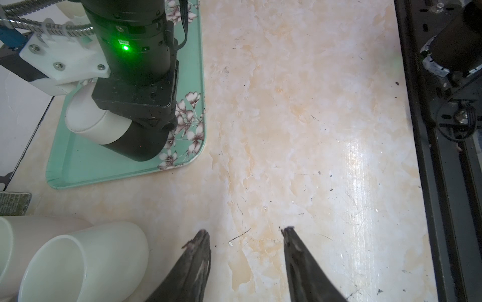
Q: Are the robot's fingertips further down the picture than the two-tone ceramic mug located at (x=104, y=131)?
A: Yes
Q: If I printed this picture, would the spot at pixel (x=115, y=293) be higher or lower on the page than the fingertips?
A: Lower
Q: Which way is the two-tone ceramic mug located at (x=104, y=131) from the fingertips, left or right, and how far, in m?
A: Left: 0.163 meters
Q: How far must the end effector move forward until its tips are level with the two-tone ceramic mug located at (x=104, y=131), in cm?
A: 12.5 centimeters
